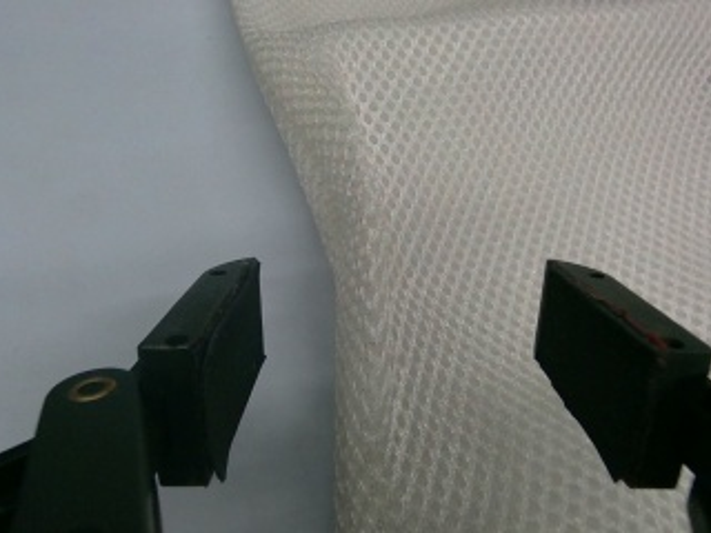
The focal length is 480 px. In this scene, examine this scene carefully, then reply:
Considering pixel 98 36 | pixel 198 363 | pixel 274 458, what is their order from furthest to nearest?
1. pixel 98 36
2. pixel 274 458
3. pixel 198 363

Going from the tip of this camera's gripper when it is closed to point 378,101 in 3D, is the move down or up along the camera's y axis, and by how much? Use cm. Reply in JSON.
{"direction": "up", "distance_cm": 6.6}

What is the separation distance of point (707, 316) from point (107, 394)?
0.532ft

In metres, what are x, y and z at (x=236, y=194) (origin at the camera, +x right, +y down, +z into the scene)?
(-0.040, -0.024, 0.164)

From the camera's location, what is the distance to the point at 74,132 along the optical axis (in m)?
0.168

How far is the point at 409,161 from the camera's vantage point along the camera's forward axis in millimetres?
163

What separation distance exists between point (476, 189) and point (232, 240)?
8.3cm

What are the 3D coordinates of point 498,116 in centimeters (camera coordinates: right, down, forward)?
(5.2, -5.5, 17.5)

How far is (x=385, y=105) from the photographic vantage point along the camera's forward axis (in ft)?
0.557

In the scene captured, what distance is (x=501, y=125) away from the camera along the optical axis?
0.174 m

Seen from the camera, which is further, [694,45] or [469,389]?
[694,45]

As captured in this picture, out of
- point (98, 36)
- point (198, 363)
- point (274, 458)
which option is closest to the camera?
point (198, 363)

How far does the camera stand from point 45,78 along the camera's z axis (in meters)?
0.178

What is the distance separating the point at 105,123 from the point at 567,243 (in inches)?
6.47

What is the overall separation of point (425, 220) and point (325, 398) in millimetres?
64

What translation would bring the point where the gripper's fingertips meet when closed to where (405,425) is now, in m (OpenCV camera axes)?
(0.004, 0.035, 0.014)

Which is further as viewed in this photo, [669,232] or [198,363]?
[669,232]

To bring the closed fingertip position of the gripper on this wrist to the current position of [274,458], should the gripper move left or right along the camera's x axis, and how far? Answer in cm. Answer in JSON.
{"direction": "left", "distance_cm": 3.2}

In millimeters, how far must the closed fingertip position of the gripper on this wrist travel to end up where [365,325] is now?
26

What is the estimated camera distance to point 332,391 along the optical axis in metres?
0.142

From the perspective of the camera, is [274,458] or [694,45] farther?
[694,45]

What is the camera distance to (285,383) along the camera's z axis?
14.2cm

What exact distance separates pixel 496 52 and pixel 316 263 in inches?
4.21

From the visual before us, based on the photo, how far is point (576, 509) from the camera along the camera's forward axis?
0.336ft

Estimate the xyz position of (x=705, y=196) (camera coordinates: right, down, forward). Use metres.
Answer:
(0.125, -0.025, 0.171)

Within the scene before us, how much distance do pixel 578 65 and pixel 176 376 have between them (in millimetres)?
188

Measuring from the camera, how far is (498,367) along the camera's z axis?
13.7 cm
